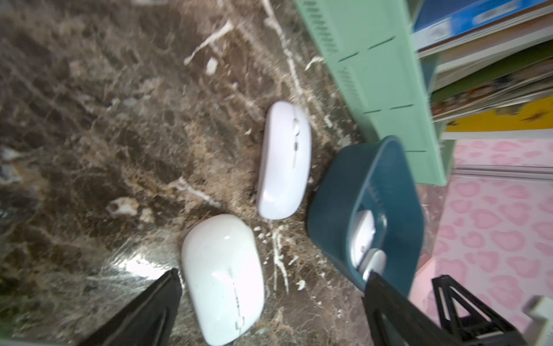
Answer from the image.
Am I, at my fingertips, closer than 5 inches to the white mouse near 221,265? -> yes
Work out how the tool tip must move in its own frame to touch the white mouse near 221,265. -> left 1.4 inches, then down 1.4 inches, then forward 1.5 inches
